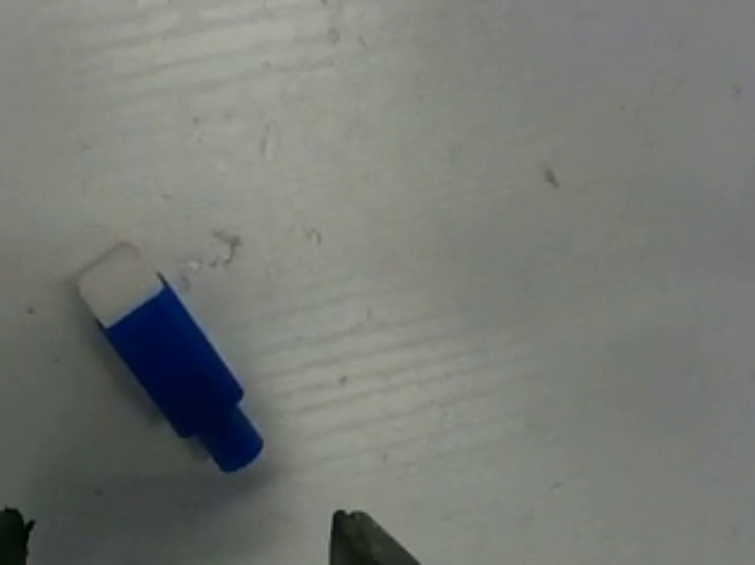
Q1. Please tell me the depth of the cap at x=173, y=365 as seen from the camera. Use metres. Answer in JSON.
A1. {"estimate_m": 0.147}

Q2. Please, the length of the cap at x=173, y=365? Use metres. Answer in JSON.
A2. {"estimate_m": 0.041}

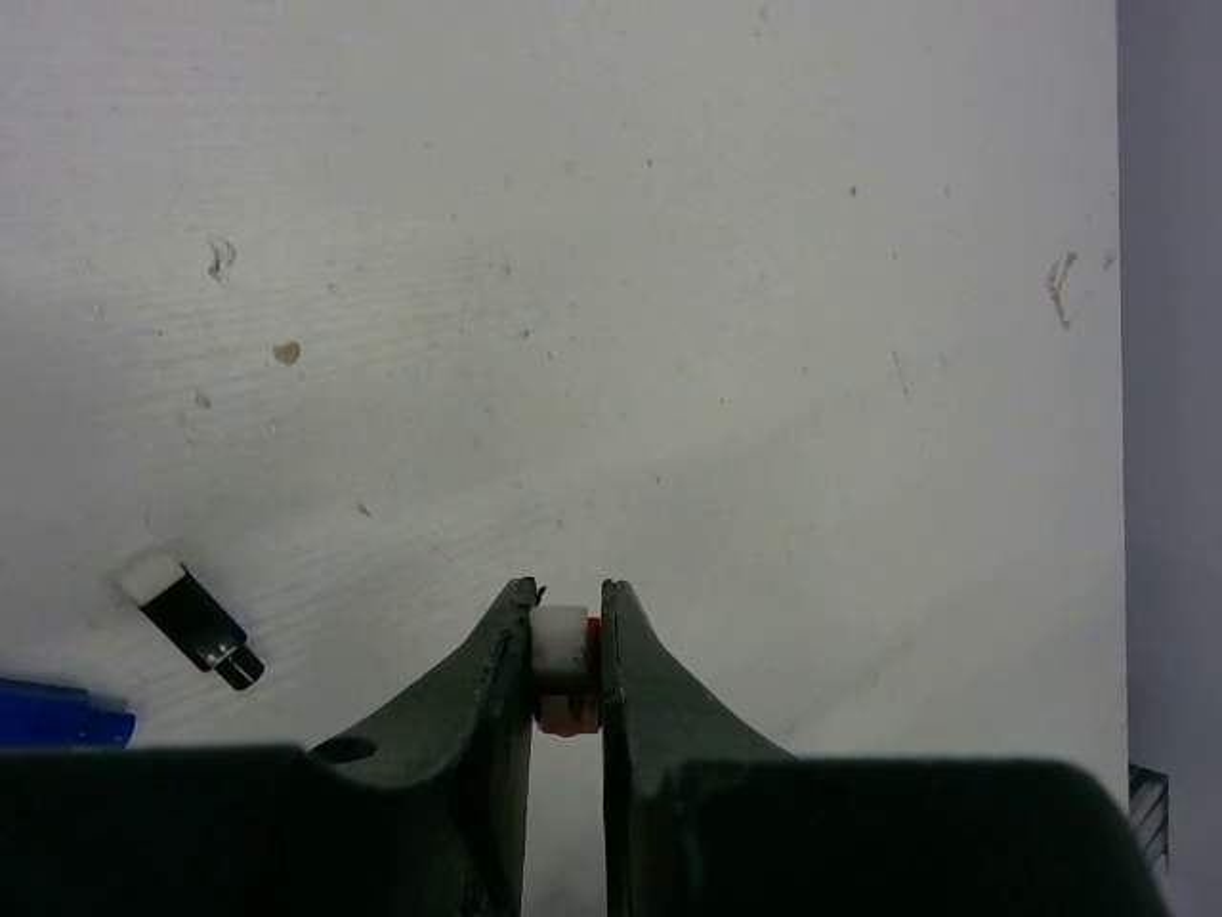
Q3. Please tell me the depth of the black cap at x=191, y=616 as seen from the camera. Use metres. Answer in JSON.
A3. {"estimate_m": 0.177}

Q4. Please, the length of the black cap at x=191, y=616? Use metres. Answer in JSON.
A4. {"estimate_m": 0.041}

